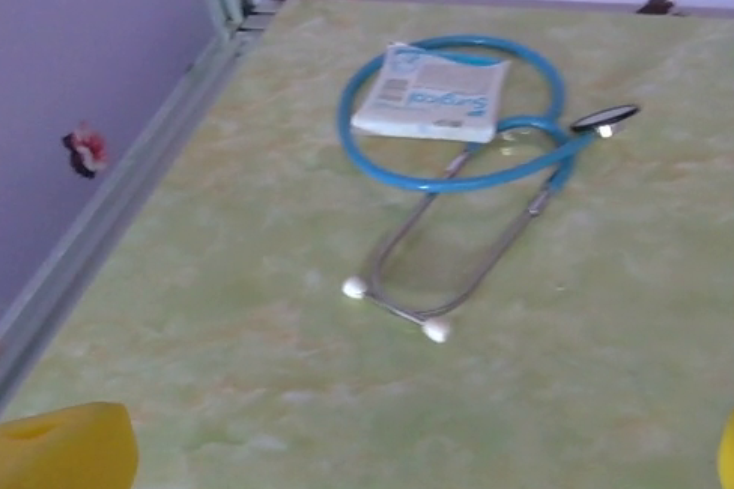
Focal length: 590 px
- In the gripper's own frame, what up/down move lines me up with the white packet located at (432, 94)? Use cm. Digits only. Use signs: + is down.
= 6.0
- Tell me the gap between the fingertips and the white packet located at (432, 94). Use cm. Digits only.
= 34.8
